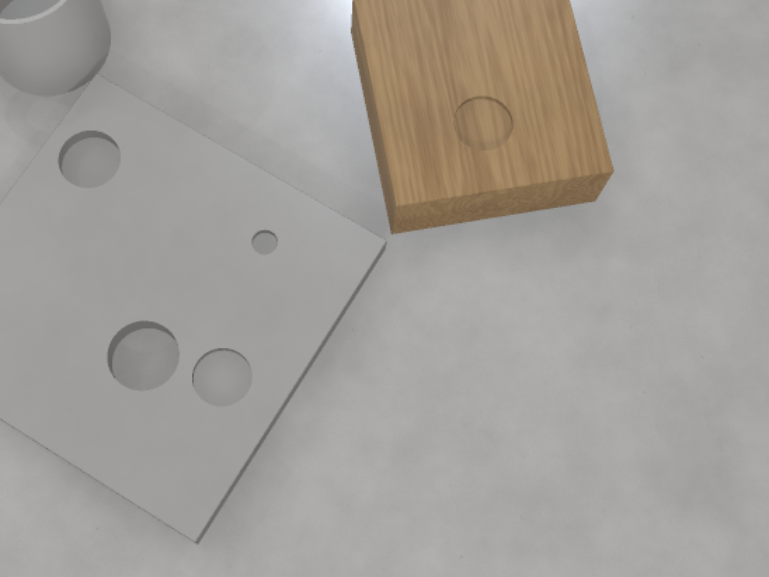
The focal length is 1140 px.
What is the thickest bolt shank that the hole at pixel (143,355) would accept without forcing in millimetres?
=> 44 mm.
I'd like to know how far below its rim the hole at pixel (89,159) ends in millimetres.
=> 11 mm.
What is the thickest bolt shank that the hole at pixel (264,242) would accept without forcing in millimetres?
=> 16 mm.
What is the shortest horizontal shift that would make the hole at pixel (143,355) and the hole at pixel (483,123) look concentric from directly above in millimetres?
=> 249 mm.
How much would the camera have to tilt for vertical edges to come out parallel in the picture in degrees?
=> 72 deg.
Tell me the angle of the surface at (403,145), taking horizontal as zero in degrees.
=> 0 deg.
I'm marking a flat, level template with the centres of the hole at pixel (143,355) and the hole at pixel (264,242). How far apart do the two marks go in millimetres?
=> 103 mm.
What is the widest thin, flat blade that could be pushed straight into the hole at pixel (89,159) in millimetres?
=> 40 mm.
